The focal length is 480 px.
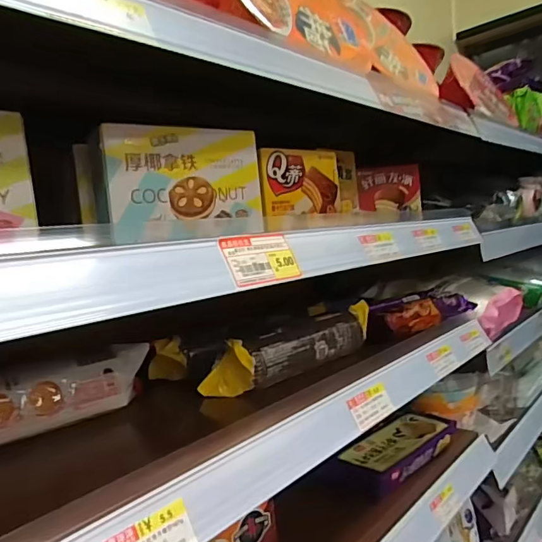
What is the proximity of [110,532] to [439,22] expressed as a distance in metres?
1.62

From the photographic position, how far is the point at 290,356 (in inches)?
18.76

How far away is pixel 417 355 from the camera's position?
1.813 ft

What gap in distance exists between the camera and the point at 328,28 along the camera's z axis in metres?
0.49

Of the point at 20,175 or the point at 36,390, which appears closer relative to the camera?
the point at 20,175

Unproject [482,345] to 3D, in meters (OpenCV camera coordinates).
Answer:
(0.297, 0.104, 0.670)

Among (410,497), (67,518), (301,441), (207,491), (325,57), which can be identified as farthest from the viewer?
(410,497)

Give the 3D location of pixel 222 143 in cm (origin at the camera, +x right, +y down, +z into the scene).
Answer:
(-4.1, -10.9, 40.9)

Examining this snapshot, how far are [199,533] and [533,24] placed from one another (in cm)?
159.2

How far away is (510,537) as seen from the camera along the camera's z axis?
0.83 metres

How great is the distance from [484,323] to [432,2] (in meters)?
1.19

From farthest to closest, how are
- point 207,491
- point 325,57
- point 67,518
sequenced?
point 325,57 → point 207,491 → point 67,518

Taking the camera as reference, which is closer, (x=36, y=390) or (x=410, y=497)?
(x=36, y=390)

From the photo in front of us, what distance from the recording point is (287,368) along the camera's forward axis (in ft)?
1.56

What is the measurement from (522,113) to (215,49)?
832 millimetres

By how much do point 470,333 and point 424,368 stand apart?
0.526 feet

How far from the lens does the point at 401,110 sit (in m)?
0.50

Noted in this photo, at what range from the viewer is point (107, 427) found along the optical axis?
43.8 centimetres

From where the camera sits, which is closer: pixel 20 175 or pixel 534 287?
pixel 20 175

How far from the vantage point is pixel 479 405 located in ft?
2.61

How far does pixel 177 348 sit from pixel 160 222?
179mm

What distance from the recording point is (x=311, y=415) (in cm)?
40.7

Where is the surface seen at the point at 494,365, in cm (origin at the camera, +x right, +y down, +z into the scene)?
(34.0, 14.4, 72.7)
